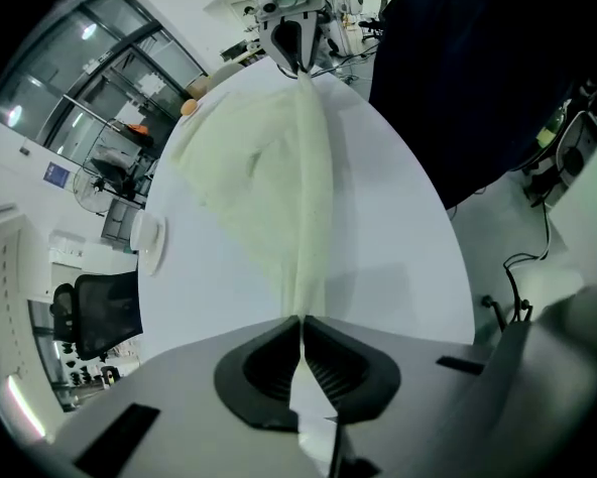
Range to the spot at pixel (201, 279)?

Estimated at 0.209m.

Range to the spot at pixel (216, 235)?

Estimated at 0.218m.

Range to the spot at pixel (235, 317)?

Estimated at 0.173m.

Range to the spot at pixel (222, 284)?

Estimated at 0.192m.

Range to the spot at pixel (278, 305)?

Estimated at 0.159m.

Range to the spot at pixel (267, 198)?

Estimated at 0.183m.

